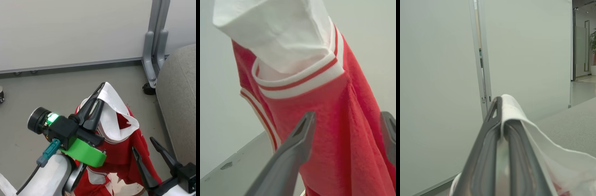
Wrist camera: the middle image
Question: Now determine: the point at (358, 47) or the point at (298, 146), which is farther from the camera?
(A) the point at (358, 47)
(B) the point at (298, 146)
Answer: A

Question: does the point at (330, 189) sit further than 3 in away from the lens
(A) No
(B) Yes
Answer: B

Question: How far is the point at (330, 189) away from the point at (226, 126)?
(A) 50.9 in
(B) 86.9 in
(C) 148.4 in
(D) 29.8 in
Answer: D

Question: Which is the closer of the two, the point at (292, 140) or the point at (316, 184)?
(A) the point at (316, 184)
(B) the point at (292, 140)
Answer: B

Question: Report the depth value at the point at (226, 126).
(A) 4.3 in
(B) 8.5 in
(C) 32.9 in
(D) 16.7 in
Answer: C

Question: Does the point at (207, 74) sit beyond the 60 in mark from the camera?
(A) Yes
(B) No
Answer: B

